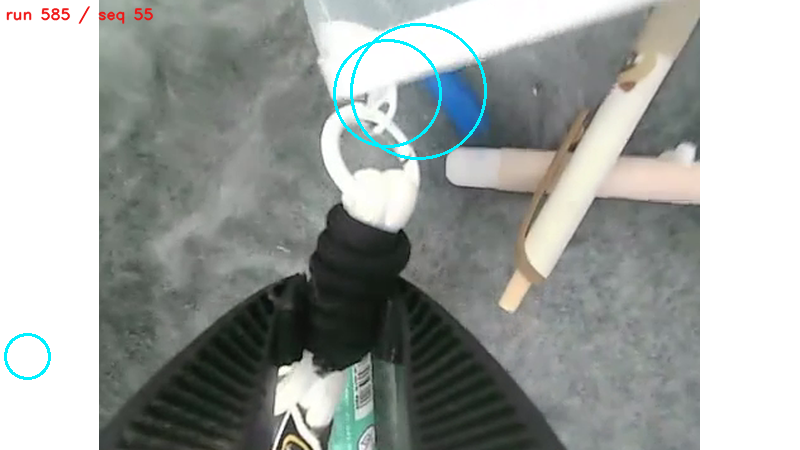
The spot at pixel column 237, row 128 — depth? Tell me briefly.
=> Close to 167 mm.
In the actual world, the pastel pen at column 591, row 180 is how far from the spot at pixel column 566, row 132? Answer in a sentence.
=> It's about 18 mm.
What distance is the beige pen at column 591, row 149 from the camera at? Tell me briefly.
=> Close to 159 mm.
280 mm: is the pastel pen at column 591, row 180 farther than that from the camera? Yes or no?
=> no
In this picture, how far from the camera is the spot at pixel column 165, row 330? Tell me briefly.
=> Somewhere near 187 mm.
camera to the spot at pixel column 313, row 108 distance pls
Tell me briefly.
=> Roughly 166 mm.
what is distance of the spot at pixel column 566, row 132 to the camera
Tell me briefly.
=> Depth: 168 mm.
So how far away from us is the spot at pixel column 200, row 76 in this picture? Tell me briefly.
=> 163 mm or so.
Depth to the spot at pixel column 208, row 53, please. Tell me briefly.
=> Around 161 mm.
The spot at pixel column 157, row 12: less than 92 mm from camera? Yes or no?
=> no
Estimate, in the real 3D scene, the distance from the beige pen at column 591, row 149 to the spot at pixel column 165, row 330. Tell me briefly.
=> approx 144 mm
